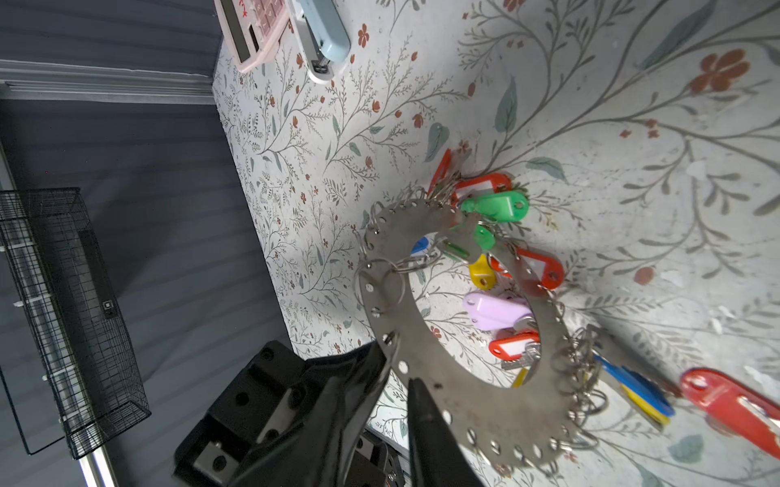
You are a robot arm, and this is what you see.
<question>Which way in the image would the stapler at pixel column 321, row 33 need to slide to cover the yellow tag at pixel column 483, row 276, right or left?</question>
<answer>right</answer>
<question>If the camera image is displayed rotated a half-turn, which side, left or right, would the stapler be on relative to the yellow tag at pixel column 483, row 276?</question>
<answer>right</answer>
